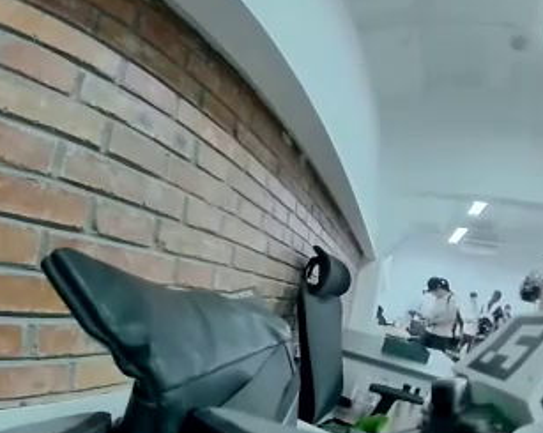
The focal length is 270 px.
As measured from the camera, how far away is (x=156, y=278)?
0.404m

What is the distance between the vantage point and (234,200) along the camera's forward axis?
0.627 meters

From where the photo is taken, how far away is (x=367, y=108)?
62.49 inches

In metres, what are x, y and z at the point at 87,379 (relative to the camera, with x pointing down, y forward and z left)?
(0.230, 0.267, 0.247)

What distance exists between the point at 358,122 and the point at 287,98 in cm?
71.5

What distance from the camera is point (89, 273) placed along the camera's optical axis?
0.078 metres

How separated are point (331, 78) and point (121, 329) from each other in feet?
3.235

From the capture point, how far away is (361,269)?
8.763 ft

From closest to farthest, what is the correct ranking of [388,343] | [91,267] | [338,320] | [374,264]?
[91,267] → [338,320] → [388,343] → [374,264]

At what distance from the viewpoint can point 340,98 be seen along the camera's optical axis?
1000mm

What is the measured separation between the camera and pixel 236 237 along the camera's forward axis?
63.5 centimetres

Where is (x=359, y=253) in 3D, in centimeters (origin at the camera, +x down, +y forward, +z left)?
(30.6, 254.1, -79.5)

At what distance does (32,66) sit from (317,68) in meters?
0.695

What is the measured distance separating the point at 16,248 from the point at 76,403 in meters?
0.247

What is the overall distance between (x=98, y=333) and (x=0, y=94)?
1.066 feet

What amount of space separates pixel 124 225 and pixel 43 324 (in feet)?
0.607

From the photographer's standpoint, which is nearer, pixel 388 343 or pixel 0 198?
pixel 0 198

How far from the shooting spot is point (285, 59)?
563 mm

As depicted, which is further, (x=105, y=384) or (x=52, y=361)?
(x=105, y=384)

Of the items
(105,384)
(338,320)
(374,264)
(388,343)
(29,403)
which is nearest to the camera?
(29,403)

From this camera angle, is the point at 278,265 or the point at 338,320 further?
the point at 338,320

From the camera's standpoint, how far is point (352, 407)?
2249 millimetres

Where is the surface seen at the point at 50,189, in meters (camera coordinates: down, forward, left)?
(-0.047, 0.249, 0.252)
